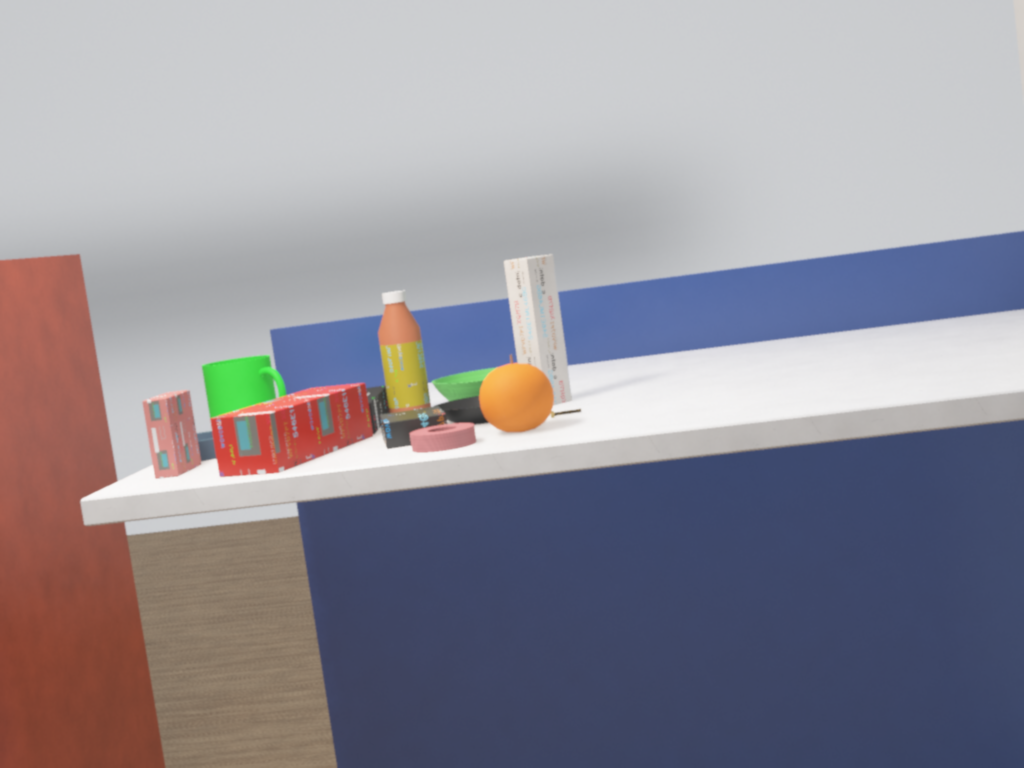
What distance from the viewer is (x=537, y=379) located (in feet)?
5.173

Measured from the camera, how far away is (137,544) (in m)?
6.245

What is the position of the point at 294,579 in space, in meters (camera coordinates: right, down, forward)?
(-0.765, 0.687, 5.136)

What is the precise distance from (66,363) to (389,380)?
673 mm

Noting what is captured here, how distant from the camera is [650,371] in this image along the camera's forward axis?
80.18 inches

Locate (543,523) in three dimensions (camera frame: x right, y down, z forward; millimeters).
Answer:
(50, 221, 2315)

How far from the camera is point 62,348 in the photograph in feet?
7.447

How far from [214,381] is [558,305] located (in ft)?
1.515

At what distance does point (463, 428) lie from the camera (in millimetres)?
1554

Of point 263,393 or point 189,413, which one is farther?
point 263,393

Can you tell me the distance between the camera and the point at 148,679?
8.007 ft

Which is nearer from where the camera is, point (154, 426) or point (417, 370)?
point (154, 426)

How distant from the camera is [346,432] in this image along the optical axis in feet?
5.520

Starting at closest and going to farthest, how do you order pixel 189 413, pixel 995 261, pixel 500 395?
pixel 500 395
pixel 189 413
pixel 995 261

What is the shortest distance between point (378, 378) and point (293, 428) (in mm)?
745

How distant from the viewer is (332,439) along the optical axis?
165.2 cm

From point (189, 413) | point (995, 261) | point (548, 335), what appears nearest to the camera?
point (189, 413)

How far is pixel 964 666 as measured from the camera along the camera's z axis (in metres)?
2.260

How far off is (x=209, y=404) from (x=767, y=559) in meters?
0.908

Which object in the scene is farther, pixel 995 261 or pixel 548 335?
pixel 995 261

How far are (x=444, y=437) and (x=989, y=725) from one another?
1.188 m

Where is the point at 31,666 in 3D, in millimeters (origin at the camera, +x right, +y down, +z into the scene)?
(-674, 396, 2049)

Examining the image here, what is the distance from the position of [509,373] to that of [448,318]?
0.732m
